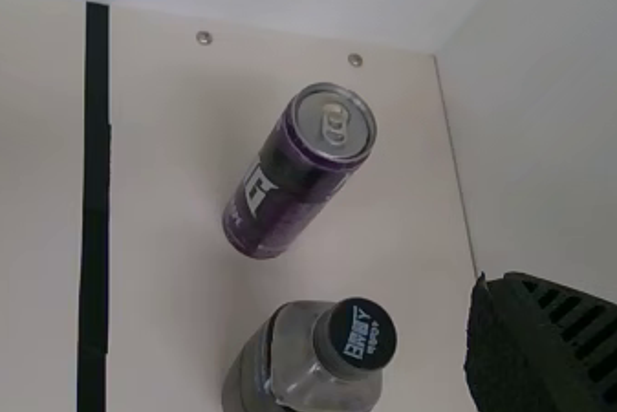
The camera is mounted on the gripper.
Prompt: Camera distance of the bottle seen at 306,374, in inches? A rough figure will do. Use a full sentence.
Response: The distance between the lens and the bottle seen at 306,374 is 15 in.

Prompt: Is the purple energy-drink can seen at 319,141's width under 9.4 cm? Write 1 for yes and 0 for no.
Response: 1

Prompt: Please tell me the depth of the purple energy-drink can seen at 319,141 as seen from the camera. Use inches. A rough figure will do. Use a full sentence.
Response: The distance between the lens and the purple energy-drink can seen at 319,141 is 16 in.

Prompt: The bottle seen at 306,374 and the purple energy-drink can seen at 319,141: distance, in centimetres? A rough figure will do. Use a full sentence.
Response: Between the bottle seen at 306,374 and the purple energy-drink can seen at 319,141, the distance is 13 cm.

